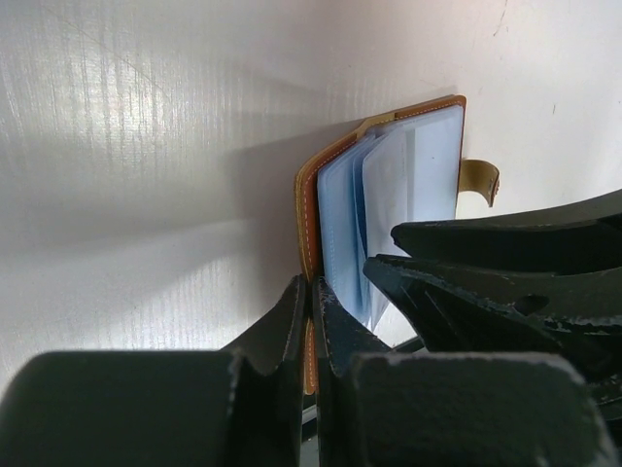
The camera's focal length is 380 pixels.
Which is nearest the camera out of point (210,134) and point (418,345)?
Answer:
point (210,134)
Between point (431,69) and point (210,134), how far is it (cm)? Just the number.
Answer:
12.6
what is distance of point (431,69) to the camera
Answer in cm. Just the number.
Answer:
19.7
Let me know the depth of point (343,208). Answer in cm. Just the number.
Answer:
14.8
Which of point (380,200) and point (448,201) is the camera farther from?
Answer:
point (448,201)
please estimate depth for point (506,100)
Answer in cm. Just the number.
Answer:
25.0
